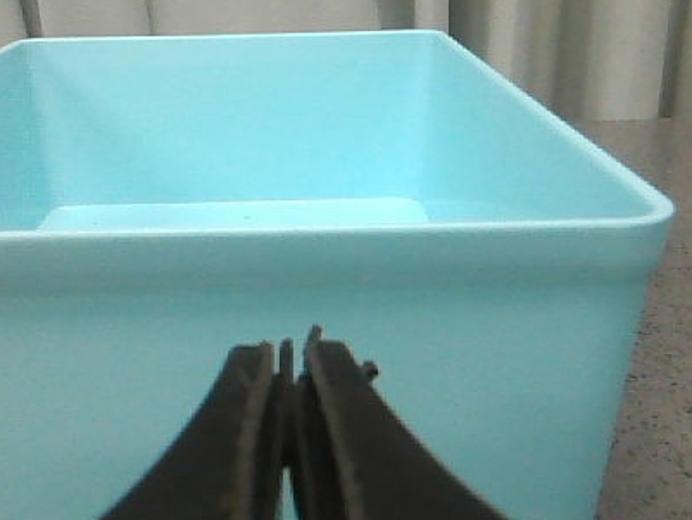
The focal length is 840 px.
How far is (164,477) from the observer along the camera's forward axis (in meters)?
0.08

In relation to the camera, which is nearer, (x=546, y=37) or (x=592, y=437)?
(x=592, y=437)

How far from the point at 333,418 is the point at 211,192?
41.3cm

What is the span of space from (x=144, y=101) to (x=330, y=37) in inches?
4.44

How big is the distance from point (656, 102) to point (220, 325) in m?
0.61

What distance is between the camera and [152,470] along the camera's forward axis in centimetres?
8.4

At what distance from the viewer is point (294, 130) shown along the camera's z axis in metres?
0.49

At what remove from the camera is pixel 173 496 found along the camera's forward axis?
7.8cm

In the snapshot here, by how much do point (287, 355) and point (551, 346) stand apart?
62mm

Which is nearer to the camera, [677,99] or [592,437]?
[592,437]

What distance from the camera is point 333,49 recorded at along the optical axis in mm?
470

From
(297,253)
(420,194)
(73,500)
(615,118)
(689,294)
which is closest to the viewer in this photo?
(297,253)

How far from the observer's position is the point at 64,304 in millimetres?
187

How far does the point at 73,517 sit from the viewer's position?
0.703 ft

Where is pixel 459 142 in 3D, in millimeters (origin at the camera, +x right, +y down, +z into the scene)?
(53, -55, 399)

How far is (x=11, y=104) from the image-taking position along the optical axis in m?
0.43

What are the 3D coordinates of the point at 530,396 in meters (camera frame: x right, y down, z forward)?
(0.043, 0.032, 0.206)

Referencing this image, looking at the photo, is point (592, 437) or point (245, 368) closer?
point (245, 368)

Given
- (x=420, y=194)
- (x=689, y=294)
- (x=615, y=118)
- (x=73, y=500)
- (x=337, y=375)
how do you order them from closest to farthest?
(x=337, y=375) < (x=73, y=500) < (x=689, y=294) < (x=420, y=194) < (x=615, y=118)

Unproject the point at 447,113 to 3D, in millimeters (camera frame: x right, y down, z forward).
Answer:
(51, -74, 426)

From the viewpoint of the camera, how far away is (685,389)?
0.32 meters

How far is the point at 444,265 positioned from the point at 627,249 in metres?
0.04

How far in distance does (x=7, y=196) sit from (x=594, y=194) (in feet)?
1.00
